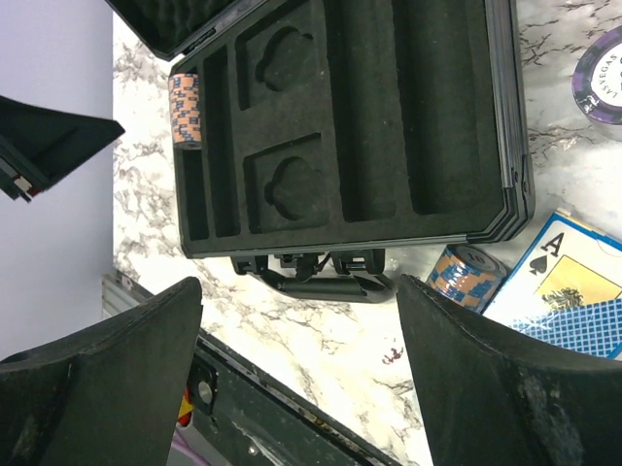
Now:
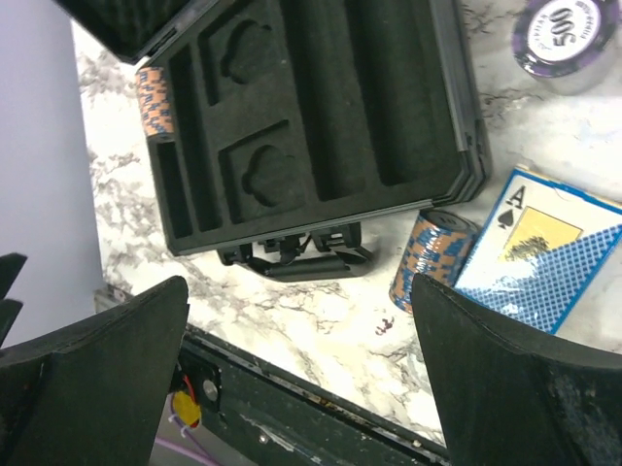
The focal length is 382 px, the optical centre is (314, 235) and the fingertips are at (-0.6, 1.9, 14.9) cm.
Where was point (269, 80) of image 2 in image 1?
[305, 90]
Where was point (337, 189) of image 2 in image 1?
[364, 211]
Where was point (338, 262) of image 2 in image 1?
[355, 286]
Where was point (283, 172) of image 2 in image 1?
[309, 186]
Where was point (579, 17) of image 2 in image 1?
out of view
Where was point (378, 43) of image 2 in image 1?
[425, 63]
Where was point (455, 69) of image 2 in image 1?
[507, 99]
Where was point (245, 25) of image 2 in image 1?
[285, 32]
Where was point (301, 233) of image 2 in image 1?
[321, 252]
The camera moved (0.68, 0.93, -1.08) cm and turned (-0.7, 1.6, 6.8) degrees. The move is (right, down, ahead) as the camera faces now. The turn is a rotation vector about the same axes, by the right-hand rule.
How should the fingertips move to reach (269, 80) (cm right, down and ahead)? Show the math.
Match in image 1: (305, 90)
Lens distortion: small
Without the rotation = (305, 90) rotated by (0.7, -1.6, -6.8) degrees = (277, 87)
Disparity in x = 277 - 269 = 8 px, too small to triangulate
Depth by eye ≈ 28.8 cm
Right of the camera = (x - centre x) * depth / focal length = (269 - 314) * 28.8 / 382 = -3.4 cm
Down from the camera = (y - centre y) * depth / focal length = (80 - 235) * 28.8 / 382 = -11.7 cm
Offset = (right, down, depth) - fingertips = (-3.4, -11.7, 28.8) - (-0.6, 1.9, 14.9) = (-2.8, -13.6, 13.9) cm
Between the fingers? no
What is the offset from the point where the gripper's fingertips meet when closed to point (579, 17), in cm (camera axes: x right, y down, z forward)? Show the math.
Match in image 1: out of view, so can't triangulate
Depth by eye ≈ 15.9 cm
Right of the camera ≈ 11.2 cm
Down from the camera ≈ -9.3 cm
Offset = (right, down, depth) - fingertips = (11.2, -9.3, 15.9) - (-0.6, 1.9, 14.9) = (11.8, -11.2, 1.0) cm
Between the fingers? no
